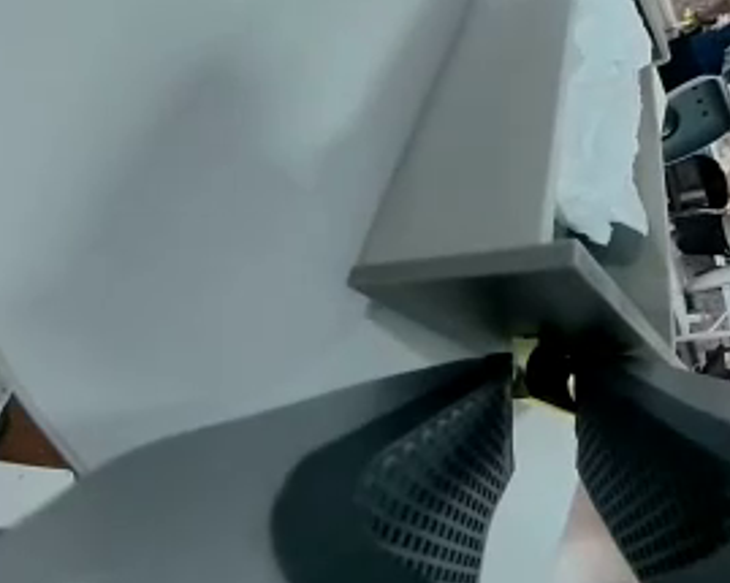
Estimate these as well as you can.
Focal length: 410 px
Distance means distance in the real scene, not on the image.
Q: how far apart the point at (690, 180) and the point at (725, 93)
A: Just about 1.55 m.
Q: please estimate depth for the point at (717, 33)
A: Depth: 0.88 m.
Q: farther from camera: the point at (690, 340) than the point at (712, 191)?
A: Yes
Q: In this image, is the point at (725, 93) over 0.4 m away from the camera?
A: Yes
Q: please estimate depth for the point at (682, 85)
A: 1.04 m.
